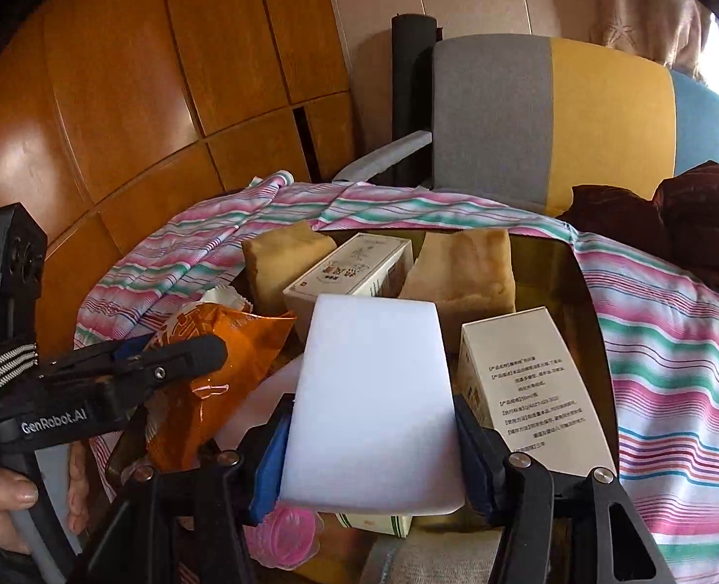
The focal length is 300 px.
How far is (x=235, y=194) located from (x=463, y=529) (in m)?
0.684

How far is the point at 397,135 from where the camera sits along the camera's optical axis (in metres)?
1.007

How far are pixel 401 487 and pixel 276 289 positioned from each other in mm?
176

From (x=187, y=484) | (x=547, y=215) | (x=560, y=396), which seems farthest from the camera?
(x=547, y=215)

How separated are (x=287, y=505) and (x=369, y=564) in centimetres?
5.8

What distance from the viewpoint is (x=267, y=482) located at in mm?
69

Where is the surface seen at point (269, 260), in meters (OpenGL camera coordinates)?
(-0.067, 0.024, -0.218)

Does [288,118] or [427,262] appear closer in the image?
[427,262]

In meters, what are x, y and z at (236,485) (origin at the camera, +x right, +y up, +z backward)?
(-0.033, -0.050, -0.063)

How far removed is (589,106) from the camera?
512 mm

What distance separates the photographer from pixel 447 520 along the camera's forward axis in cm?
10.4

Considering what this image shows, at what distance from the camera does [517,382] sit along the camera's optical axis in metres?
0.115

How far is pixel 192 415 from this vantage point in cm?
12.5

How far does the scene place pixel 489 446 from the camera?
76 millimetres

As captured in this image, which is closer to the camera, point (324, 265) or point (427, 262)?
point (427, 262)

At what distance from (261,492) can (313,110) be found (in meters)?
1.271

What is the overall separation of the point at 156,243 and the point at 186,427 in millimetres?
622

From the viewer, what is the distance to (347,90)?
1162 millimetres

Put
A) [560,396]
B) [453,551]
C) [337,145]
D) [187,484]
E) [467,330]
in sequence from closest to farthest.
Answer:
[187,484] → [453,551] → [560,396] → [467,330] → [337,145]

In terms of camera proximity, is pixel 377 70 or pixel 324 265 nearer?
pixel 324 265

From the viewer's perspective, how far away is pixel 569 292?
0.189 meters

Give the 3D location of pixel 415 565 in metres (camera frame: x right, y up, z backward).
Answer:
(0.021, -0.107, -0.081)

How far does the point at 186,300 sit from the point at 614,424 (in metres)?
0.427
